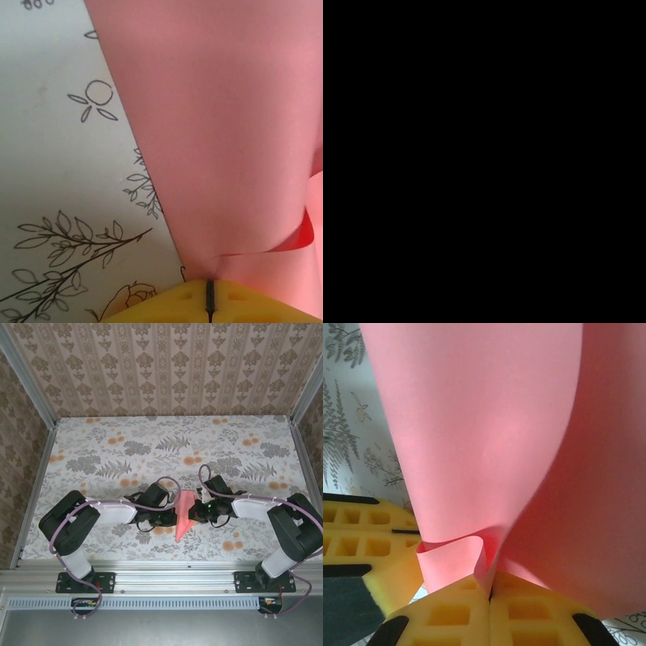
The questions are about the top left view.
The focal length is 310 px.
**How much lateral travel brings the tool tip in line with the paper at (256, 118)? In centimetres, please. Leave out the unit. Use signs: + is right.**
1.3

**Per the end effector's camera, does it need to go up or down to point at the paper at (256, 118)?**
up

**What is the remaining forward travel for the fingers to reach the paper at (256, 118)? In centimetres, please. Leave out the unit.**
1.4

